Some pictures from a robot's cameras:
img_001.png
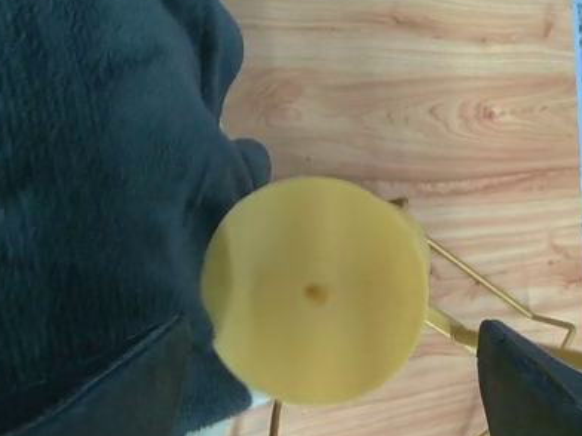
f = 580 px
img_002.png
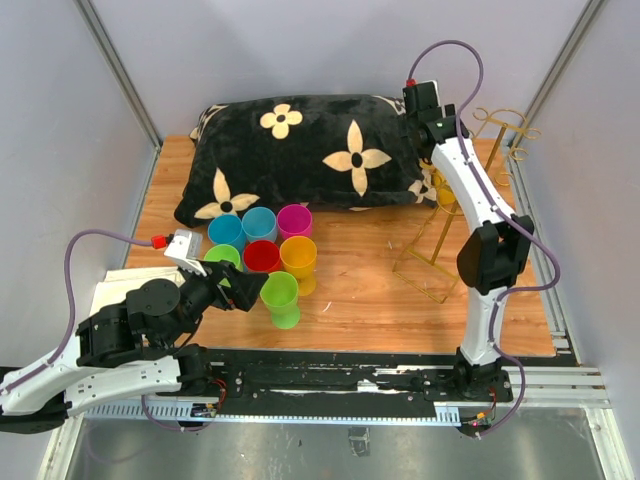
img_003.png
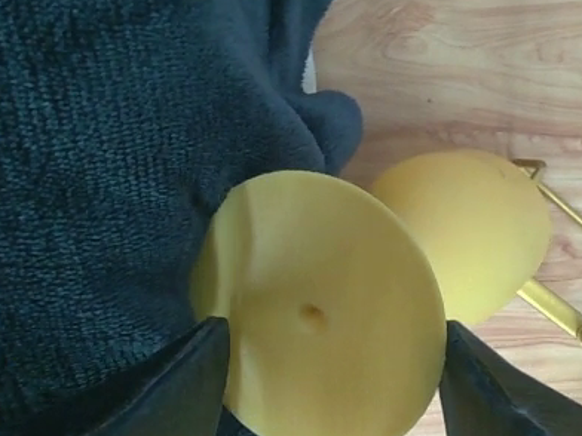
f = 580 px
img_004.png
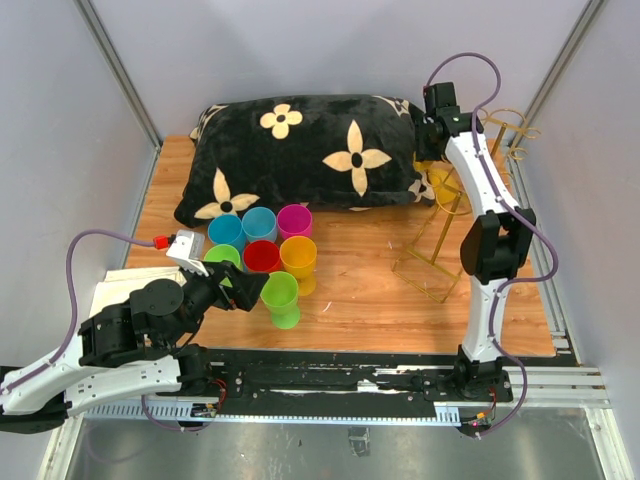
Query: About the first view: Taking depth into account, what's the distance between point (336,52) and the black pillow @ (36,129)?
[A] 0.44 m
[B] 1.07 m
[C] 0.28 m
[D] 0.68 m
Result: [C]
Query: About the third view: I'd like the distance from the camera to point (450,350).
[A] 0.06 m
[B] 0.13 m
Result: [B]
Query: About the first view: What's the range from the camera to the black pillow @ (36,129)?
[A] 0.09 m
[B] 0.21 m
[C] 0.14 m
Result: [C]
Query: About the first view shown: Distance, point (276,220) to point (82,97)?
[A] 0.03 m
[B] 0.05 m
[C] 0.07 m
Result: [C]
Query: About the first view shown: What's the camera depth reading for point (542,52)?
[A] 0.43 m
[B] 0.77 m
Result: [A]
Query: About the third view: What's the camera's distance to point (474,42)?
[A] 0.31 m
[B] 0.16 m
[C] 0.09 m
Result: [A]
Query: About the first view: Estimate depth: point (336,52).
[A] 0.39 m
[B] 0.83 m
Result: [A]
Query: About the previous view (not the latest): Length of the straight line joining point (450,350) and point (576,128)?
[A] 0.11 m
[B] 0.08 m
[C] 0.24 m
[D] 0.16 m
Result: [C]
